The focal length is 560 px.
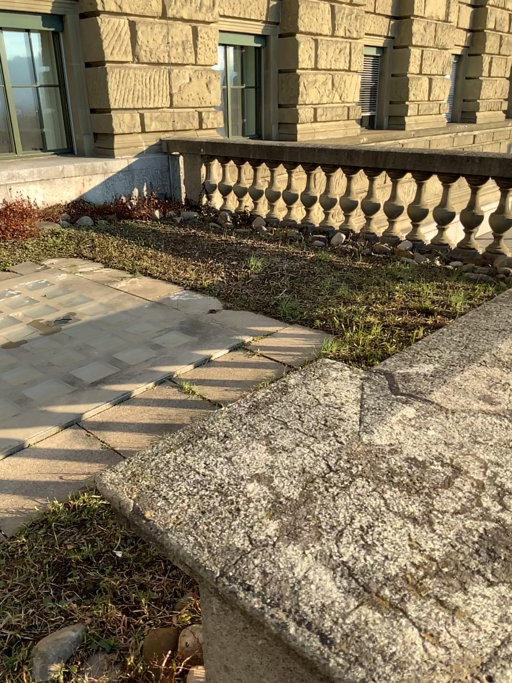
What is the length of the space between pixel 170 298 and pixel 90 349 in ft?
2.64

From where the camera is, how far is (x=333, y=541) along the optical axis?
62 cm

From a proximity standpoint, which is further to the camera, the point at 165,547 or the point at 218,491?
the point at 218,491

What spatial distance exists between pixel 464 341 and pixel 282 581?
68 centimetres

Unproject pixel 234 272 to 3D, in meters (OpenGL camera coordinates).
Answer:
(-0.14, 0.44, -4.04)

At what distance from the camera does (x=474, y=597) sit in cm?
56

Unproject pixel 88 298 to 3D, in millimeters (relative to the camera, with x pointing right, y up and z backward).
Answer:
(-1073, 226, -3629)

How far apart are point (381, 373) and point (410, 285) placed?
2765 mm

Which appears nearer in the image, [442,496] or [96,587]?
[442,496]

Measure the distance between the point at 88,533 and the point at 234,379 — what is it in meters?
1.02

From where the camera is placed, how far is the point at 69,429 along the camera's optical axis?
90.0 inches

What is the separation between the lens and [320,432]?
830 mm

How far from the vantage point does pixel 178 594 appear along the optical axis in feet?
5.06

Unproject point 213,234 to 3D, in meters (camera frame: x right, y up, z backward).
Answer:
(-0.37, 0.87, -4.98)

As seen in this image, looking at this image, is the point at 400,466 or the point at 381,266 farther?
the point at 381,266

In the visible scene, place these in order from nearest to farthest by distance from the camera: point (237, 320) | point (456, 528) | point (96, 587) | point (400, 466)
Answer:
point (456, 528) → point (400, 466) → point (96, 587) → point (237, 320)

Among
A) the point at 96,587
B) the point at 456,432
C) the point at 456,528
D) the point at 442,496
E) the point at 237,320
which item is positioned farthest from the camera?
the point at 237,320

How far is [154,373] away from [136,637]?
1367 millimetres

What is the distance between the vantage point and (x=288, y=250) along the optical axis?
14.7 feet

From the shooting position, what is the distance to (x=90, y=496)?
191cm

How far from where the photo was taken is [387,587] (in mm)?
576

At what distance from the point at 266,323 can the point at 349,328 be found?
0.47 meters

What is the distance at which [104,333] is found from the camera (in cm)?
309
